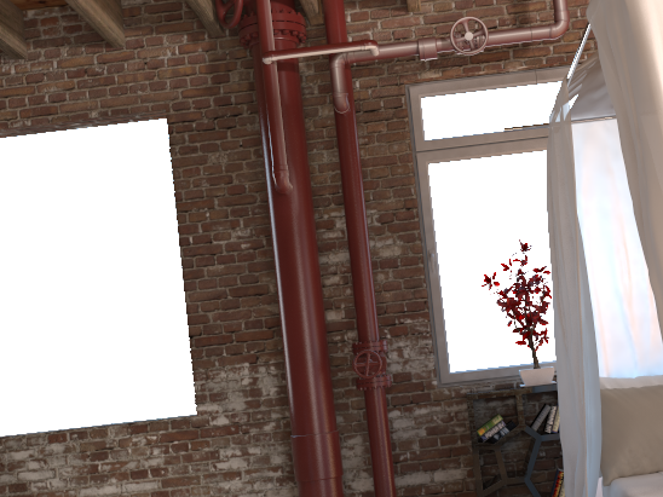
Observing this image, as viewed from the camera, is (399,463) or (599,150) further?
(399,463)

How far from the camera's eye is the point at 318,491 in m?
5.85

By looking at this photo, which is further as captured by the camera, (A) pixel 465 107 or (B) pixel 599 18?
(A) pixel 465 107

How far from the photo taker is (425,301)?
6.18m

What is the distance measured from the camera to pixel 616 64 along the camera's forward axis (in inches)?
115

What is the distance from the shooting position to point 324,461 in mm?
5863

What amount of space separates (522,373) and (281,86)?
82.2 inches

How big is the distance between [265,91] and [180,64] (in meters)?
0.80

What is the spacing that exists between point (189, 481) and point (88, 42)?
8.71 ft

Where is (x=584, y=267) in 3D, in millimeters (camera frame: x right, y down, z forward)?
(1041, 78, 4313)

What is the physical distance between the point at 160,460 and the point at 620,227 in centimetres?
305

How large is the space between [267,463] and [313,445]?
0.47m

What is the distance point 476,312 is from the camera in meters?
6.22

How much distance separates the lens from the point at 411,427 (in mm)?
6122

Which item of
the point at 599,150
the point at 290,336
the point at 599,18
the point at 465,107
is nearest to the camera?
the point at 599,18

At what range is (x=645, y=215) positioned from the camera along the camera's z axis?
9.17 ft

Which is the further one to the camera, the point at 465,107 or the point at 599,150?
the point at 465,107

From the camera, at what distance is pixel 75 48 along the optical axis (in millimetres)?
6575

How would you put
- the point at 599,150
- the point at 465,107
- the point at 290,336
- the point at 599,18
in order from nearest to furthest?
1. the point at 599,18
2. the point at 599,150
3. the point at 290,336
4. the point at 465,107

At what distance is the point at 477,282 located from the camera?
624cm

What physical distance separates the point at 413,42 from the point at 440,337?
1688mm

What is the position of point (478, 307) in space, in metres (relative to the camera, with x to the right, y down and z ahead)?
(0.87, 0.35, 6.22)

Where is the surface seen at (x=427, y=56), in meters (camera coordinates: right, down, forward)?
(0.53, -1.05, 5.91)
